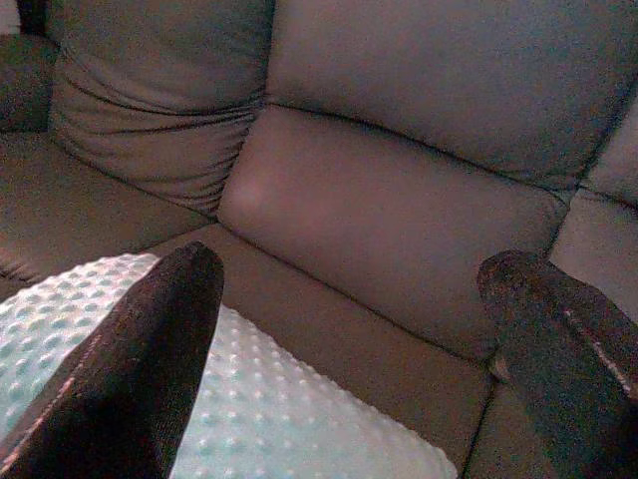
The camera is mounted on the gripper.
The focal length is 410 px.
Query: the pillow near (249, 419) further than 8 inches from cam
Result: Yes.
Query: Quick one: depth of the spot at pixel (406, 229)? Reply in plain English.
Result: Depth: 22.4 inches.
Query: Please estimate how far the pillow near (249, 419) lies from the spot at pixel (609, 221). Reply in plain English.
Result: approx 18.4 inches
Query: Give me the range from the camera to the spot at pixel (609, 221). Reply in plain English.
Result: 19.0 inches.
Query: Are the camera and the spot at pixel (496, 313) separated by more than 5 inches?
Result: No.
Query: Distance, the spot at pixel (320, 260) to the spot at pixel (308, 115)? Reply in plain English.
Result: Estimated: 9.6 inches.
